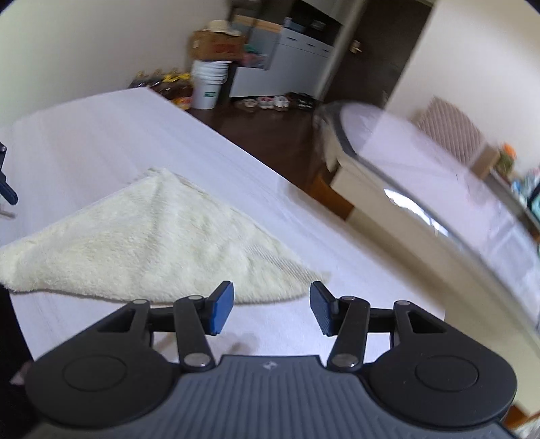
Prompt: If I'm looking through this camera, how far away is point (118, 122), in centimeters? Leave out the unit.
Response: 37.8

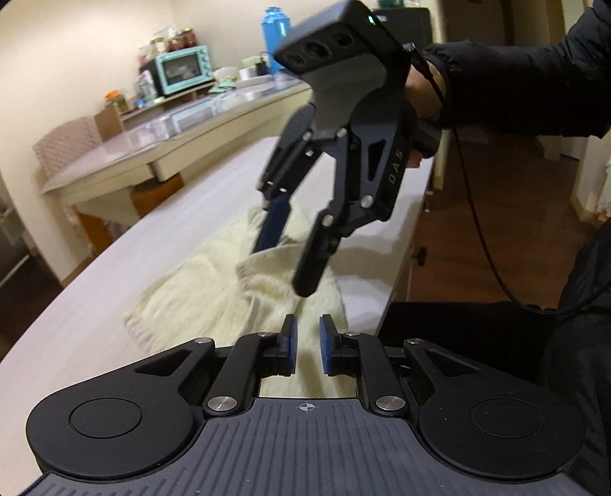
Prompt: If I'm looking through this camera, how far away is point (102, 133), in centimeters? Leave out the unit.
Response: 134.5

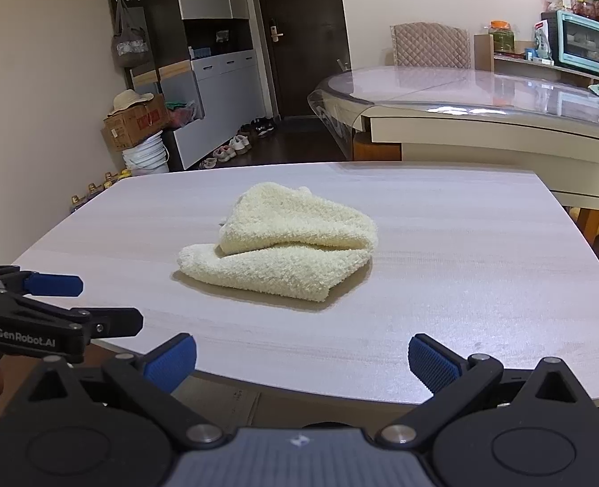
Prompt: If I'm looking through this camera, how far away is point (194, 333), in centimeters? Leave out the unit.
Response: 24.5

